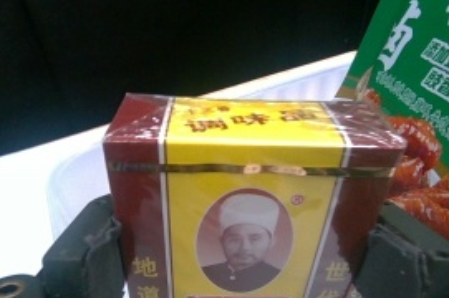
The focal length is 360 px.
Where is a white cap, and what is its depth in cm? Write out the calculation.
Position in the image: (247, 209)
Opposite edges: (221, 211), (277, 215)
Span in the image = sqrt((277 - 221)**2 + (215 - 211)**2) = 56 px
Real span ~ 1.1 cm
Distance = focal length * real span / span in the image = 360 * 1.1 / 56 = 7.1 cm
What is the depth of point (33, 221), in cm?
27.0
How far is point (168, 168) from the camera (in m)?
0.066
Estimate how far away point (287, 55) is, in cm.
135.1
